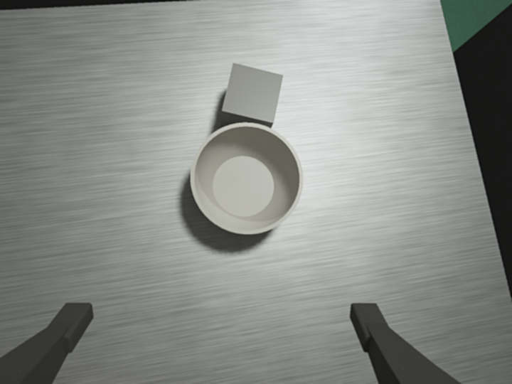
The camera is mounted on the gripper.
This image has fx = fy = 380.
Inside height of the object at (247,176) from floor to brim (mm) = 53
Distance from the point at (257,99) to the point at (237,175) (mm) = 95
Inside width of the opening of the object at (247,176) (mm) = 116
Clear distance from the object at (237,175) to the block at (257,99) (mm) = 6
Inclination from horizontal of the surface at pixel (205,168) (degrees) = 61
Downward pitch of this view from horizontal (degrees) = 78
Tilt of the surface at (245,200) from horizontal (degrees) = 0
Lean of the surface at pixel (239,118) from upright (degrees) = 1
